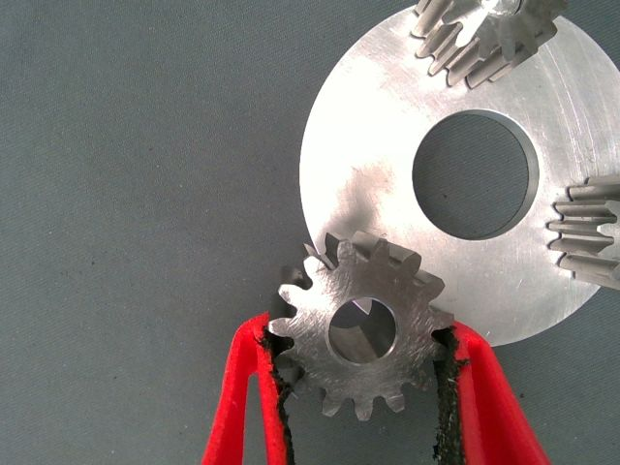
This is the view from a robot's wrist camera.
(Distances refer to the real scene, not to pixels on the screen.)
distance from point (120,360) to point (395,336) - 11.9 centimetres
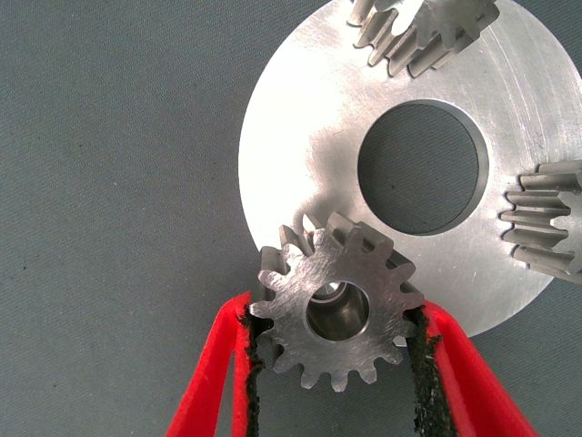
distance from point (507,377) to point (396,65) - 13.3 centimetres
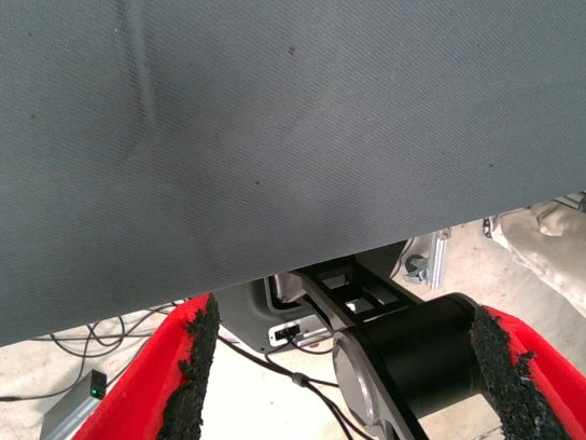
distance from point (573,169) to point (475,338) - 15.0 centimetres
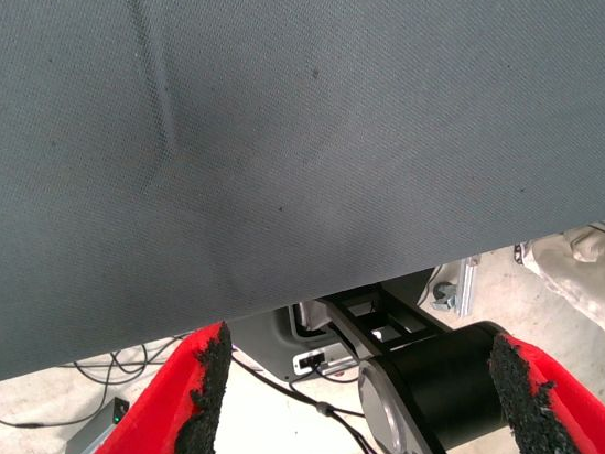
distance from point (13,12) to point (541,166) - 18.8 centimetres
